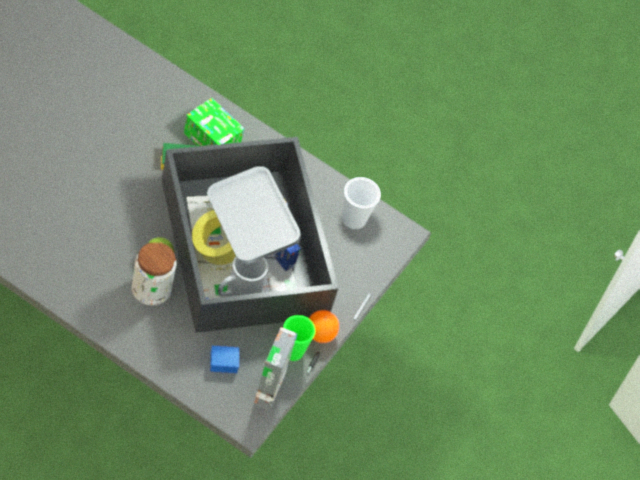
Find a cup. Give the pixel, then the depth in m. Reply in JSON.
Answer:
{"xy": [359, 202], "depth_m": 4.277}

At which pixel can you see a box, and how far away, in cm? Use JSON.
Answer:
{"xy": [275, 369], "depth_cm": 383.9}

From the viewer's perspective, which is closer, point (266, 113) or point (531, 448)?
point (531, 448)

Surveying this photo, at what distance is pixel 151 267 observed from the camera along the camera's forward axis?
3973mm

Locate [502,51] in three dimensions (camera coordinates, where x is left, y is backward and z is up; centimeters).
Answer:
(-52.4, -541.7, 54.1)

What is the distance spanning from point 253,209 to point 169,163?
0.212 meters

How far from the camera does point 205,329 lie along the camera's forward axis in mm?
4055

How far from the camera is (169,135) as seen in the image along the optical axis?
14.199 feet

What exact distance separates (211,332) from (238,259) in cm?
17.0

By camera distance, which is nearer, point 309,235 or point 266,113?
point 309,235

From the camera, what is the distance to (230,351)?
4014 mm

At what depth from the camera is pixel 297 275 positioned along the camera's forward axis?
4.175 meters

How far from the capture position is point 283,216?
4094 mm

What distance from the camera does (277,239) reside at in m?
4.057

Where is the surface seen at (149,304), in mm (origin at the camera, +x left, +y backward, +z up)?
(367, -4068, -139)

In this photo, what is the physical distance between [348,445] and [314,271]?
65.2 centimetres

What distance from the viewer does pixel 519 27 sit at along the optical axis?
547.7 centimetres

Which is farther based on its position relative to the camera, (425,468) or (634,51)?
(634,51)

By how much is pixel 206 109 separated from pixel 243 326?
1.758ft
